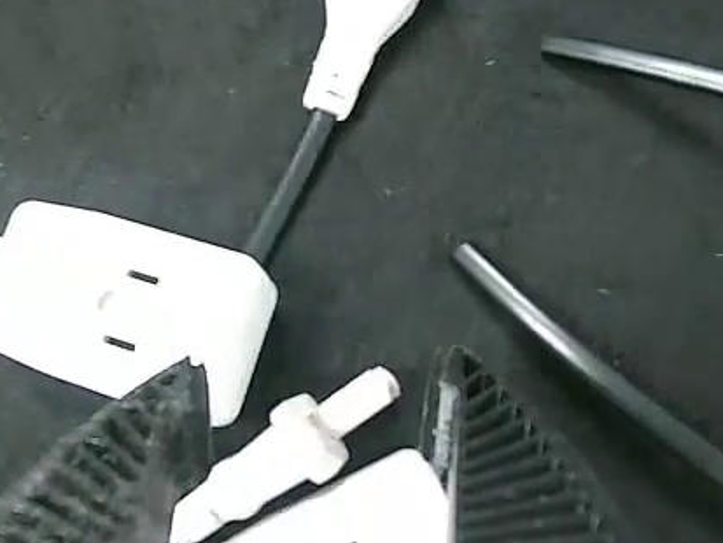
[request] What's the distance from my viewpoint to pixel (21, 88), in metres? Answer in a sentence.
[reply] The camera is separated from pixel (21, 88) by 0.159 m.
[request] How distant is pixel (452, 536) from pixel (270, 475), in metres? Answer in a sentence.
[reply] distance from pixel (270, 475) to pixel (452, 536) is roughly 0.048 m
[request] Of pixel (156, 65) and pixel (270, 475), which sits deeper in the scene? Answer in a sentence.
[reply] Seen from the camera, of pixel (156, 65) and pixel (270, 475) the further one is pixel (156, 65).
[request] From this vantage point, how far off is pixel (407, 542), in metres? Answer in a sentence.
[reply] The z-distance from the camera to pixel (407, 542) is 0.128 m.
